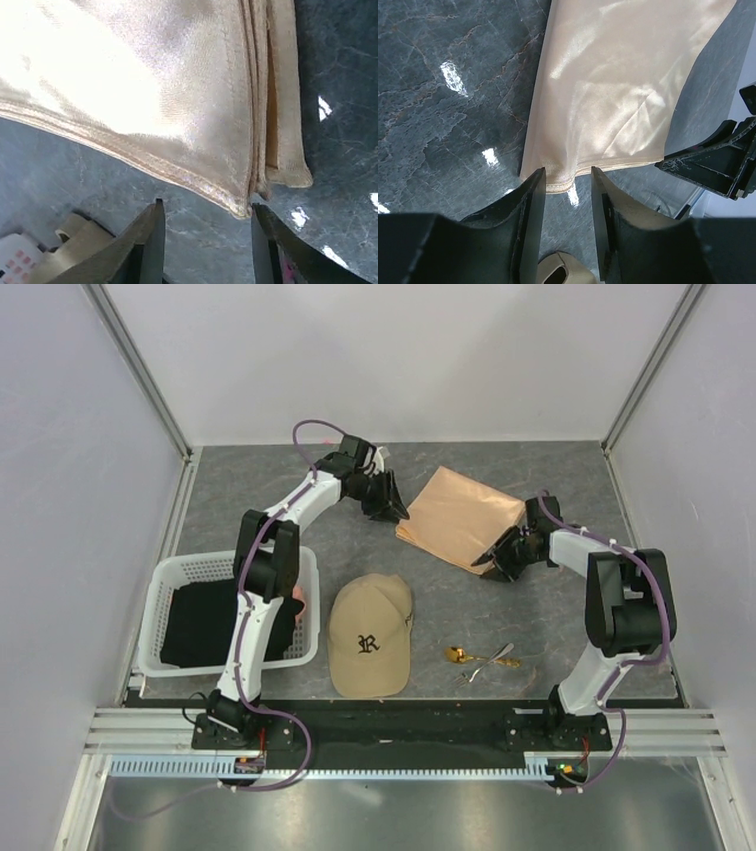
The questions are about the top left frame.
Along the approach axis, how far is the napkin at [64, 19] ahead of the jaws? Round it. Write numbers in words.
five centimetres
Do I correct left or right to get aligned with the napkin at [64, 19]?
left
